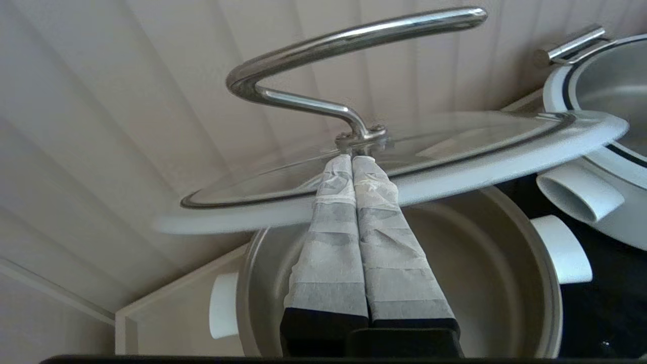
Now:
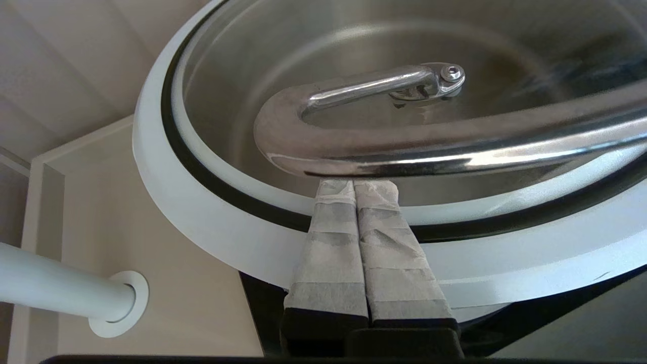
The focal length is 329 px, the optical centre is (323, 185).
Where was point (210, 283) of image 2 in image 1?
out of view
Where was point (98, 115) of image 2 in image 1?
[166, 274]
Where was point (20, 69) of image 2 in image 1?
[123, 257]
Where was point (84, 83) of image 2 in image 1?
[160, 257]
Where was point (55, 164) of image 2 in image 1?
[133, 315]
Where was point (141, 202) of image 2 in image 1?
[202, 348]
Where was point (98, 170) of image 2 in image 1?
[165, 319]
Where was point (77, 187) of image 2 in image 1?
[150, 334]
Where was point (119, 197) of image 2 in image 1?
[184, 343]
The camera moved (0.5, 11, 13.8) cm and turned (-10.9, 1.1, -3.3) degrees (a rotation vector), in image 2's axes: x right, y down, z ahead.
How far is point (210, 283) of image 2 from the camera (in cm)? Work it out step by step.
Same point in image 1: out of view, so can't triangulate
Depth by eye ≈ 28.7 cm
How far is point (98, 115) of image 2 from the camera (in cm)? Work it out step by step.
Same point in image 1: (166, 274)
Lens distortion: small
Without the rotation = (166, 274) rotated by (10.9, -1.1, 3.3) degrees = (160, 201)
Disparity in y = 201 - 115 = 86 px
Pixels from centre = 201 - 185 = 16 px
Depth = (focal length · move down - pixels from centre · move ahead) / disparity = (329 · 11 - 16 · 13.8) / 86 = (3619 - 220.8) / 86 = 3398.2 / 86 = 39.5 cm
